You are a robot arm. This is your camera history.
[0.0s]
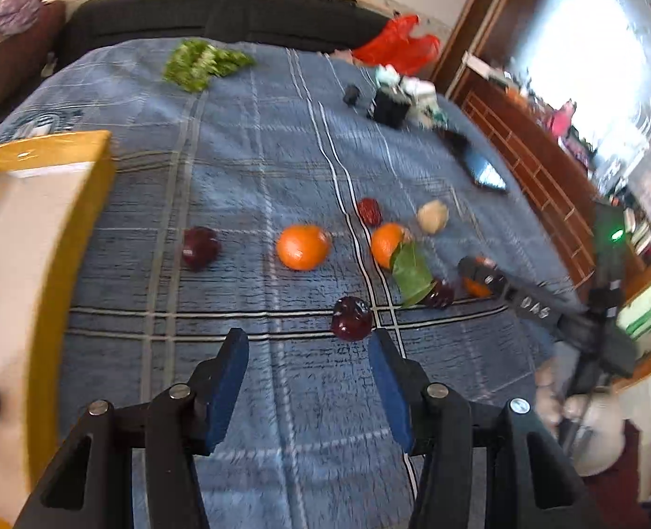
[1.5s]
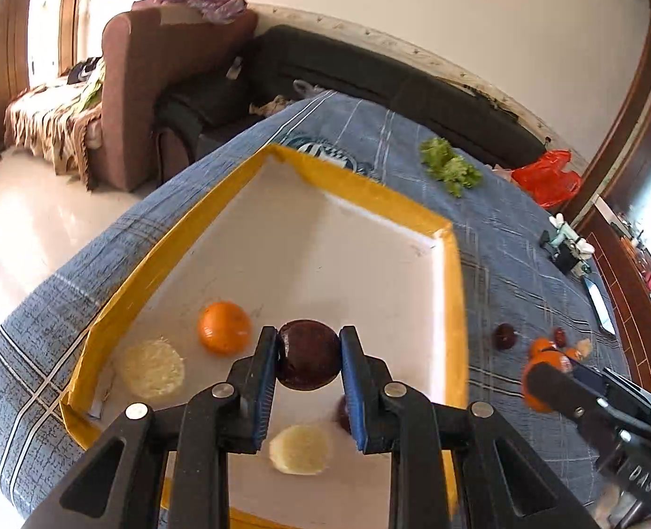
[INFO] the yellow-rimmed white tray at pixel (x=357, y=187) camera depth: 312mm
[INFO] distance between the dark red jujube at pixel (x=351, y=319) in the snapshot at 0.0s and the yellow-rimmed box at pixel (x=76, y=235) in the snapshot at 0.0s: 193mm
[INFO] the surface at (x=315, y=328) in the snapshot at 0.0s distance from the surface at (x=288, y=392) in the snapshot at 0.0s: 46mm
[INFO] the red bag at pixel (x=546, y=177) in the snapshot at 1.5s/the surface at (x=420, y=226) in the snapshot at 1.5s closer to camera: the surface at (x=420, y=226) in the snapshot at 1.5s
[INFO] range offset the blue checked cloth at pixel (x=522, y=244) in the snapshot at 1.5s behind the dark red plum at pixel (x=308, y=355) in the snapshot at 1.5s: 323mm
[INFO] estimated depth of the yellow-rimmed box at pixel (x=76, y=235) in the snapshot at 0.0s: 138mm
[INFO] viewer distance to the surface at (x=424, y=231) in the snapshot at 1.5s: 319mm
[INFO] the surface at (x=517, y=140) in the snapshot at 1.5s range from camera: 1233mm
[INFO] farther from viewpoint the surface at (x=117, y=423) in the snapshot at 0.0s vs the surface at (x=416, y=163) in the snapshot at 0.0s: the surface at (x=416, y=163) in the snapshot at 0.0s
